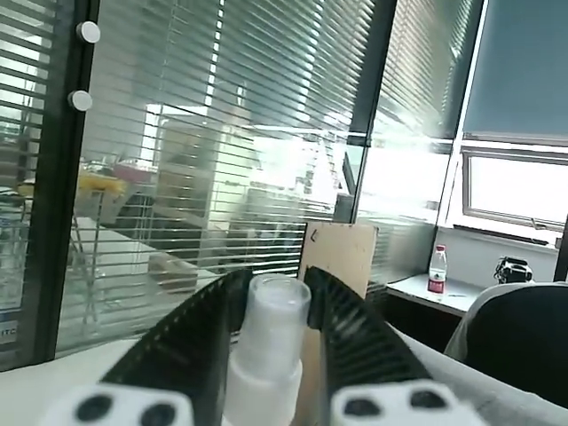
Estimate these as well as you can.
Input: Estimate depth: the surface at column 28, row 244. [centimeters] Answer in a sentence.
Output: The surface at column 28, row 244 appears at a camera distance of 64.6 cm.
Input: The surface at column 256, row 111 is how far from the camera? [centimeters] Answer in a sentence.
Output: The surface at column 256, row 111 has a depth from the camera of 100.7 cm.
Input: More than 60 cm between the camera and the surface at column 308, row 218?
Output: Yes.
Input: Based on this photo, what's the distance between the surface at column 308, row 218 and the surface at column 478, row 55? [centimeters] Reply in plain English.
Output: Straight-line distance, the surface at column 308, row 218 to the surface at column 478, row 55: 167.3 cm.
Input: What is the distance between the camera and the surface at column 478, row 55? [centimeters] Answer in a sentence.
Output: By my estimate, the surface at column 478, row 55 is 228.4 cm from the camera.
